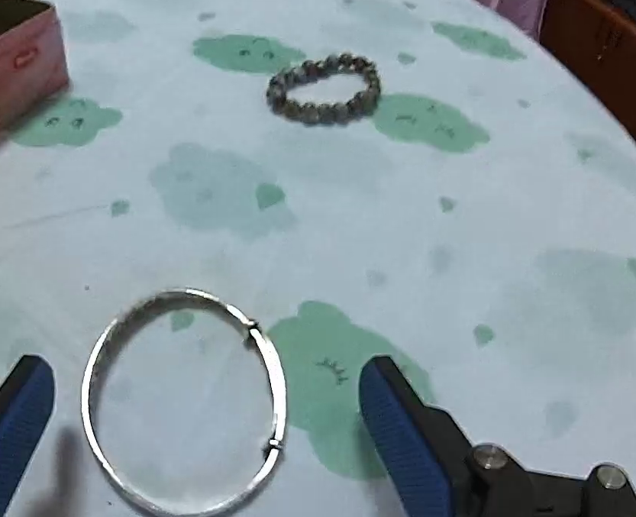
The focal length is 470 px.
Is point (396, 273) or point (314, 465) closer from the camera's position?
point (314, 465)

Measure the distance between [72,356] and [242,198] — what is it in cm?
8.9

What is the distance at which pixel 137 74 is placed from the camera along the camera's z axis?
0.748 feet

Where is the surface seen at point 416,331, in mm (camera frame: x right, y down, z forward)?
(34, 24, 155)

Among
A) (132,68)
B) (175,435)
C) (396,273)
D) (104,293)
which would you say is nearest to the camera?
(175,435)

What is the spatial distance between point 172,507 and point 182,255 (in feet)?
0.284

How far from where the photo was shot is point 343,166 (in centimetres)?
20.2

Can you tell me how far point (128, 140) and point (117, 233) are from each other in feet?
0.186

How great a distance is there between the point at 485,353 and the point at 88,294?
0.137 metres

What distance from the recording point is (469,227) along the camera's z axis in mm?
188

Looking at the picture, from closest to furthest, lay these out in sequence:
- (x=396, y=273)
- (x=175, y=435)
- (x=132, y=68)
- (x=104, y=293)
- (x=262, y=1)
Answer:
1. (x=175, y=435)
2. (x=104, y=293)
3. (x=396, y=273)
4. (x=132, y=68)
5. (x=262, y=1)

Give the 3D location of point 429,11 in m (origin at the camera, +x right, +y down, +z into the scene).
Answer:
(0.095, -0.183, 0.316)

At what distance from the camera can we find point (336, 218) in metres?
0.182

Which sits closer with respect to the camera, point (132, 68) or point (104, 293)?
point (104, 293)

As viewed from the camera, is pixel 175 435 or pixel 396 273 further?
pixel 396 273

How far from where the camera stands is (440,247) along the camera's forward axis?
18.0cm

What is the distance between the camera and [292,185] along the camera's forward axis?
0.624 feet

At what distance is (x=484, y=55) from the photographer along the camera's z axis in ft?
0.929

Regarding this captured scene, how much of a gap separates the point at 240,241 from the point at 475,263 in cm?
9.1

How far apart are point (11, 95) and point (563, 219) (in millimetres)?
272

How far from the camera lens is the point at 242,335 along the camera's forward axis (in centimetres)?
14.6

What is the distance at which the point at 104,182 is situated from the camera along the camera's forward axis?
0.176m

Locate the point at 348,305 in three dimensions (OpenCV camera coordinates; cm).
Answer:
(1.1, 1.6, 15.9)
